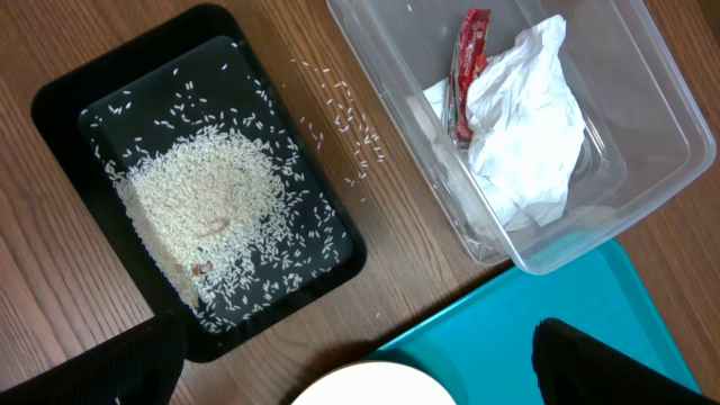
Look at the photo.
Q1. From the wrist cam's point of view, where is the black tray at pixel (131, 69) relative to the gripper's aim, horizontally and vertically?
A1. 0.212m to the left, 0.038m up

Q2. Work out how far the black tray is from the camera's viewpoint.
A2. 0.331m

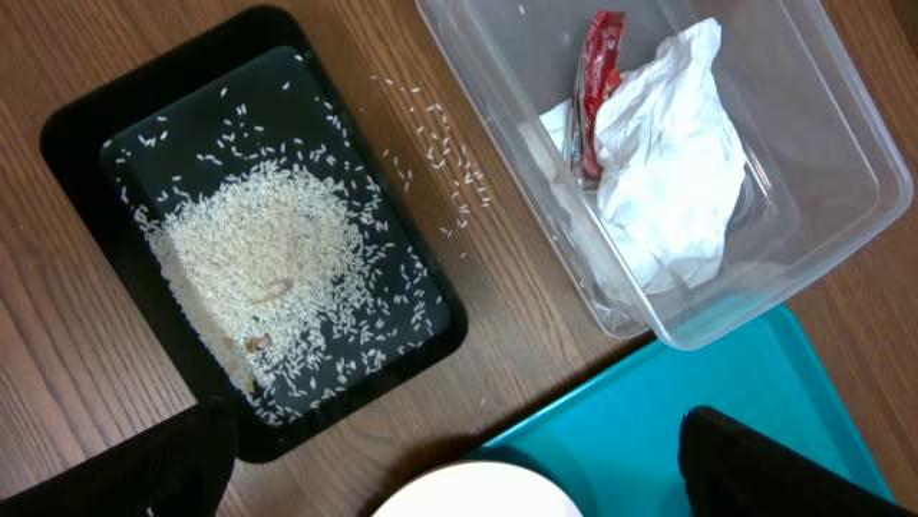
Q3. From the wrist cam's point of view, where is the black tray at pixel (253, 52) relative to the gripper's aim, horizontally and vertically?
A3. 0.154m to the left, 0.060m up

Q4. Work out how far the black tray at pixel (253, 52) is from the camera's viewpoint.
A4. 0.340m

